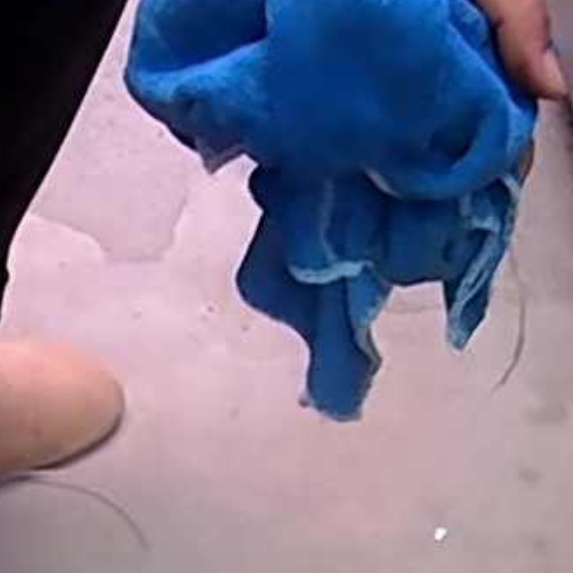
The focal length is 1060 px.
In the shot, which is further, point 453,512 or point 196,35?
point 453,512

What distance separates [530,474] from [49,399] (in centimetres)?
29.6

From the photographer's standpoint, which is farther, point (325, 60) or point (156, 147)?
point (156, 147)

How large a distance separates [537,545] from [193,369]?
253mm

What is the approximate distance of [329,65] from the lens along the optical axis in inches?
11.32

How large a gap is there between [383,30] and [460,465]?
418mm

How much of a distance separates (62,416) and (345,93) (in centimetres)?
41.3

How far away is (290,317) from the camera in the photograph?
39.4 centimetres

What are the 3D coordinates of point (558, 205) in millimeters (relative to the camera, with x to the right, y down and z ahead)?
(208, -62, 804)

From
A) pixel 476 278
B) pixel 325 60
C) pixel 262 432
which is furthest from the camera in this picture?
pixel 262 432

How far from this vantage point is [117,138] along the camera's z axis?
0.941 metres

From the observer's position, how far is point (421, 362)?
0.724 m

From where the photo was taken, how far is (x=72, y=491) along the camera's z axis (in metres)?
0.633

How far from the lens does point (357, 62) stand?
286 millimetres

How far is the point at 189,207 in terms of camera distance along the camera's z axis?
87.0 centimetres

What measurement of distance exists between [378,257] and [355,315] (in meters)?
0.030

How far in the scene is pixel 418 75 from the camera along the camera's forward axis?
0.938ft

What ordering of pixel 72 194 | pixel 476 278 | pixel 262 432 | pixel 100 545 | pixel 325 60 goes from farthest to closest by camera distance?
pixel 72 194 > pixel 262 432 > pixel 100 545 > pixel 476 278 > pixel 325 60

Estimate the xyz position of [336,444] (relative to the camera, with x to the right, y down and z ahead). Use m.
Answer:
(0.031, 0.098, 0.661)

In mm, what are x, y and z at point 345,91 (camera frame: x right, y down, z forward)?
(16, -54, 290)

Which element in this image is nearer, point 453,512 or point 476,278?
point 476,278

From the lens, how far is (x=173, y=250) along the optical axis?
82.0 centimetres

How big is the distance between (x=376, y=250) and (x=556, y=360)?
1.343ft
